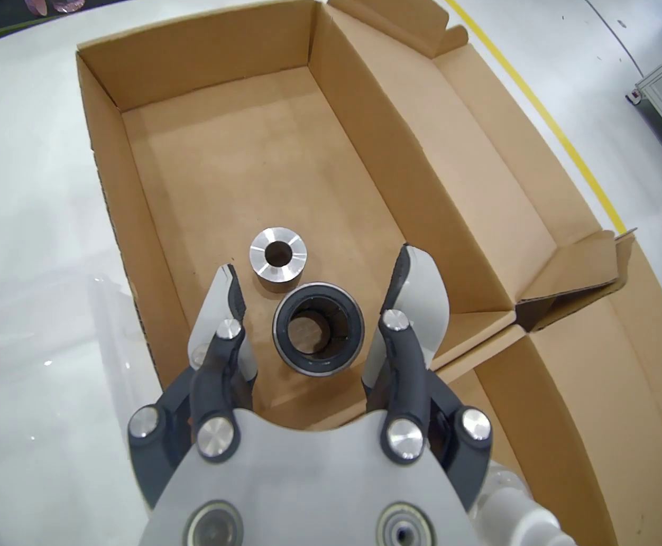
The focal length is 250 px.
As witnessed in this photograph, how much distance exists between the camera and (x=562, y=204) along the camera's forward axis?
11.64 inches

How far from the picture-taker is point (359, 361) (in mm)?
208

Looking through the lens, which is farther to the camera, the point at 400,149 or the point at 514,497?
the point at 400,149

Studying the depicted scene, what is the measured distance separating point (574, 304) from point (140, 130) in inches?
14.63

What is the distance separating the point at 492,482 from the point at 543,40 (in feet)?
8.819

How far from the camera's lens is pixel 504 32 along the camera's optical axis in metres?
1.492

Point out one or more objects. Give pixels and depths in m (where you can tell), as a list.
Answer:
- black ring bearing (315, 367)
- silver metal bushing (295, 248): 0.166 m

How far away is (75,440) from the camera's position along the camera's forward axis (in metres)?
0.163

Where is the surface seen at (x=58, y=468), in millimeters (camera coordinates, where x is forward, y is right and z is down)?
(156, -196, 141)

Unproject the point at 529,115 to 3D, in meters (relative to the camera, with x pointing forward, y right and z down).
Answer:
(1.283, 1.061, -0.839)

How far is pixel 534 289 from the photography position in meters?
0.176

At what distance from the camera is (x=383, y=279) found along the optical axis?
0.225m

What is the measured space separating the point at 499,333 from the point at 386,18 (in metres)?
0.329

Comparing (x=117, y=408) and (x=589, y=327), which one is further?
(x=589, y=327)

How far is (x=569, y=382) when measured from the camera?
166 millimetres

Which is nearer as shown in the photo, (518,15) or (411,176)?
(411,176)

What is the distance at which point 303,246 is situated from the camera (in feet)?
0.552

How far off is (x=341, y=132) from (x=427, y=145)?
0.103 meters
